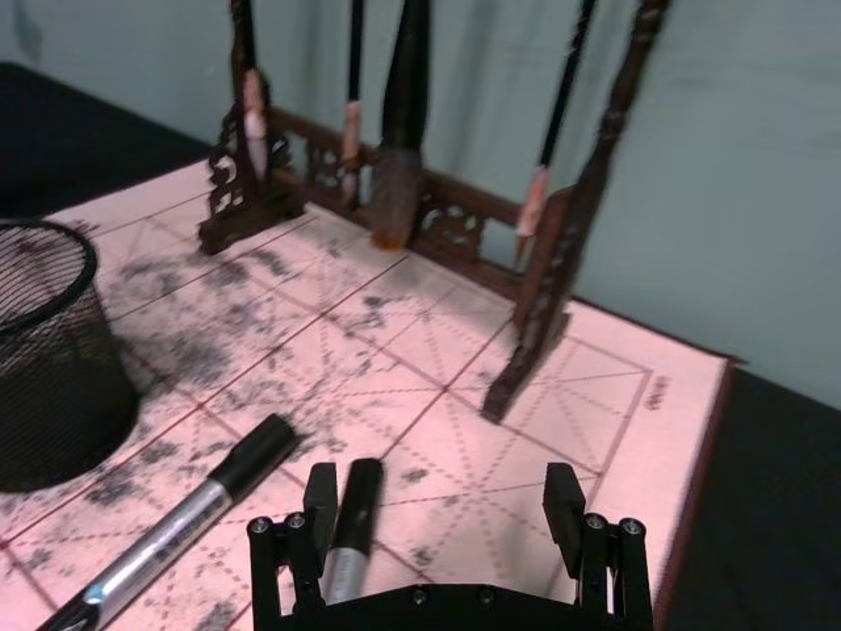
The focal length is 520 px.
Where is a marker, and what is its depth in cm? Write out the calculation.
Position in the image: (255, 456)
Opposite edges: (159, 521), (185, 550)
Apparent size = √((185 − 159)² + (550 − 521)²) = 39 px
Actual size ≈ 1.7 cm
Depth = focal length × actual size ÷ apparent size = 520 × 1.7 ÷ 39 = 22.7 cm
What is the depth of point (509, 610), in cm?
10.2
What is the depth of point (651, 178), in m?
0.35
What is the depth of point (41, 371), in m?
0.21
